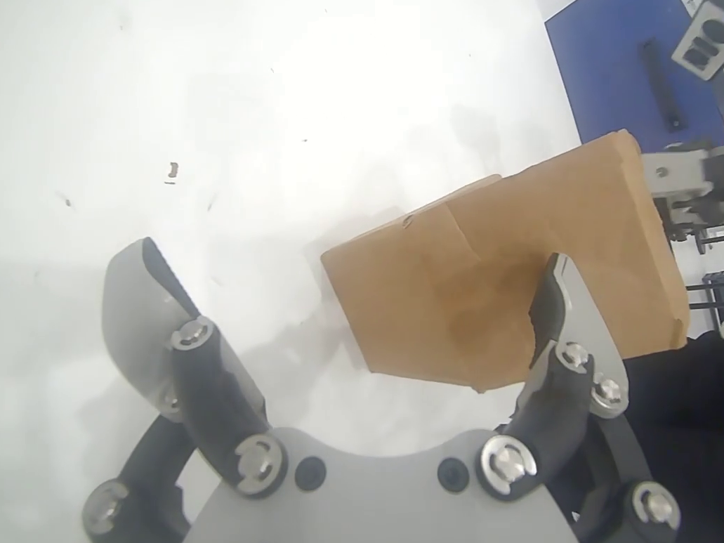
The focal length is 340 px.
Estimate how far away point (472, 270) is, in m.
0.138
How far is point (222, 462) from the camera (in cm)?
6.1
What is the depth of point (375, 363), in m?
0.197
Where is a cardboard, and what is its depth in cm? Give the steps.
Position in the image: (436, 289)
Edges: (355, 337), (664, 234)
Apparent span = √((664 - 355)² + (337 - 234)²) = 326 px
Real span ≈ 15.5 cm
Distance = focal length · real span / apparent span = 340 · 15.5 / 326 = 16.2 cm
